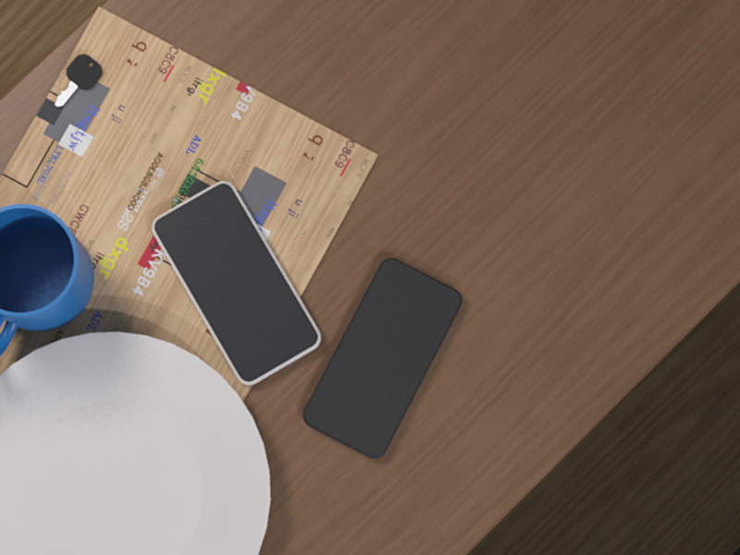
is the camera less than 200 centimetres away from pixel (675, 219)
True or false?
True
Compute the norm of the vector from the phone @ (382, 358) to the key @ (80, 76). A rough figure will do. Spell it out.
Thirty-three centimetres
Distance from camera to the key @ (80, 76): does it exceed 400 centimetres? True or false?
False
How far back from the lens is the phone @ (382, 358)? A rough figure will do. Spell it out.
One hundred fifty-five centimetres
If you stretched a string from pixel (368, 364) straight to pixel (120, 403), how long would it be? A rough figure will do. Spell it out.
Twenty centimetres
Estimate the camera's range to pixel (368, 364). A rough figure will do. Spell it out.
One hundred fifty-five centimetres
